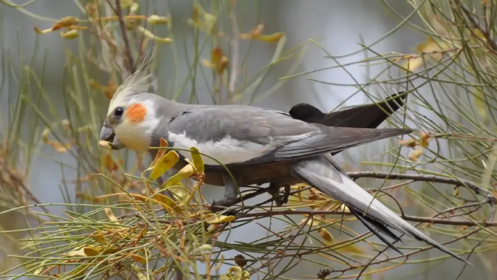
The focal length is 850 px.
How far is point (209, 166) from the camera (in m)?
0.603
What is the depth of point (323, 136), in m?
0.587
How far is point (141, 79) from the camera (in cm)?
68.9
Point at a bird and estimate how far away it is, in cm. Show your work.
Position in the image: (252, 146)
Edge pixels: (110, 101), (468, 263)
Size in pixels = √((468 - 110)² + (263 - 101)²) = 393 px
Actual size ≈ 28.0 cm
Depth = focal length × actual size / size in pixels = 850 × 28.0 / 393 = 60.6 cm
